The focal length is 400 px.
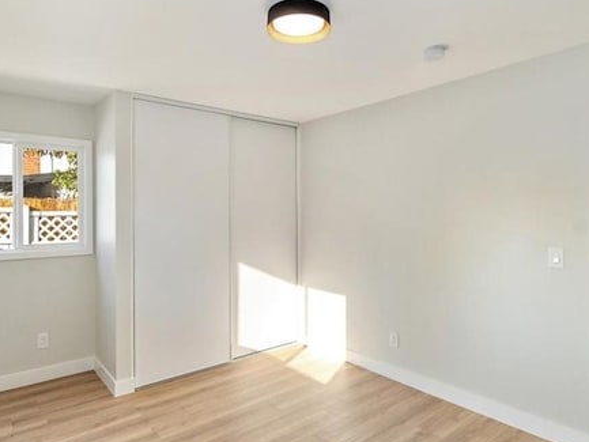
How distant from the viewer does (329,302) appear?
4233mm

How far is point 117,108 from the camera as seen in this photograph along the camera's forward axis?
131 inches

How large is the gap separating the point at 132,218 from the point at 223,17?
1.95 metres

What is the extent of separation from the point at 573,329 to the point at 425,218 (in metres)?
1.27

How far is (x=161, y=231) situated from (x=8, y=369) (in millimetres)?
1693

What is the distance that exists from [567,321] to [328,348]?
2.31 metres

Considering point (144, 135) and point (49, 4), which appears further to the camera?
point (144, 135)

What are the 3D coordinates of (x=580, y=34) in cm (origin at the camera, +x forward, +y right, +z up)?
(228, 165, 108)

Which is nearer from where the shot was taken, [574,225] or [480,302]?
[574,225]

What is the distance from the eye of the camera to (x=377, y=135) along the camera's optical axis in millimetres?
3698

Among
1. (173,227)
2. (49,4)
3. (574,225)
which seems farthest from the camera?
(173,227)

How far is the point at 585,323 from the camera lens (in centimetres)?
246

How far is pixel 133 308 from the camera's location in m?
3.42

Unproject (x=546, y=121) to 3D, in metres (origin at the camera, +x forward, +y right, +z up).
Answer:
(2.61, 1.65, 0.65)

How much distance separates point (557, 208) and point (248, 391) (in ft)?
8.85

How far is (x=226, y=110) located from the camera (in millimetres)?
3932

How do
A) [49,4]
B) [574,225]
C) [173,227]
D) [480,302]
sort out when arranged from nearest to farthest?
[49,4] → [574,225] → [480,302] → [173,227]

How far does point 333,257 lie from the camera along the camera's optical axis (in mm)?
4163

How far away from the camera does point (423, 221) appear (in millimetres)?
3344

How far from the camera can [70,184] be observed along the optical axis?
3764 millimetres

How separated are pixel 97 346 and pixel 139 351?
2.20 ft

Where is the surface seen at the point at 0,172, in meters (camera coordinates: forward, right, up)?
(3.45, -2.48, 0.42)

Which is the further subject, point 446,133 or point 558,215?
point 446,133
